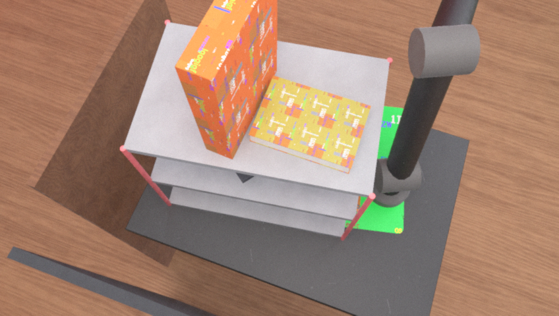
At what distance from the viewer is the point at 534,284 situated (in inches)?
78.94

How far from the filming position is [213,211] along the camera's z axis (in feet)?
3.805

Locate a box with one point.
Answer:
(229, 70)

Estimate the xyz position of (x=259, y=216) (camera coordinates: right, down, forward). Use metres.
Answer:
(-0.052, 0.149, 1.155)

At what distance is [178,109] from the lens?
2.794 feet

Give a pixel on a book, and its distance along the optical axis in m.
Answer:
[310,124], 0.811 m

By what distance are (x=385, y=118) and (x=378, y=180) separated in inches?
9.68

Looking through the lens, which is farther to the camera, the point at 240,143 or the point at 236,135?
the point at 240,143

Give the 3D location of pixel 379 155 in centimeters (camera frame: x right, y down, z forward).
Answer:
(27.3, -0.8, 123.3)

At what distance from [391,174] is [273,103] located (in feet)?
1.255

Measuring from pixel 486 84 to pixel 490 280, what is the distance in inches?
39.91

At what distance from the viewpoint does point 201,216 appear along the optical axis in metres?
1.168

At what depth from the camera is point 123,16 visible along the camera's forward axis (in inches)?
99.11

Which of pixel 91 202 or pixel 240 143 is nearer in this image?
pixel 240 143

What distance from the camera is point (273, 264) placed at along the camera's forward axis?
1.125 m

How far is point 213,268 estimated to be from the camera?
2022 millimetres

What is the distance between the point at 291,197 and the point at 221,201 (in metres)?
0.258

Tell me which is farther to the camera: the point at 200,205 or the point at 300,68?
the point at 200,205

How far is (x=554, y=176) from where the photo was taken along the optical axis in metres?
2.188
